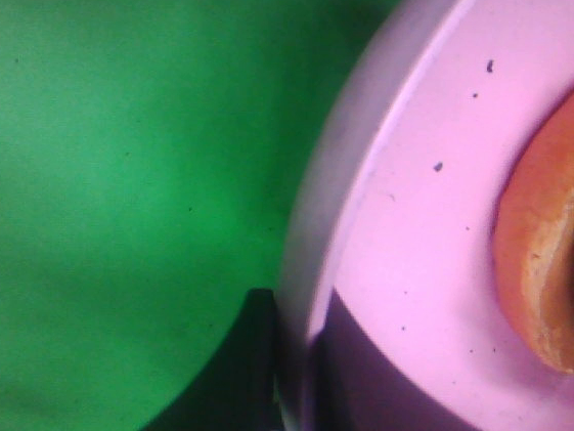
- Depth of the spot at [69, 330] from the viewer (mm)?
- Its depth is about 204 mm.
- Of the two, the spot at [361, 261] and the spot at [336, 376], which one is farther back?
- Farther: the spot at [361, 261]
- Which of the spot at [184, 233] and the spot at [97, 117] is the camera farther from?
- the spot at [184, 233]
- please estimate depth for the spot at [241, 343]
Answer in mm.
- It's roughly 89 mm from the lens.
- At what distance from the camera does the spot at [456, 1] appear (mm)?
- Approximately 79 mm.
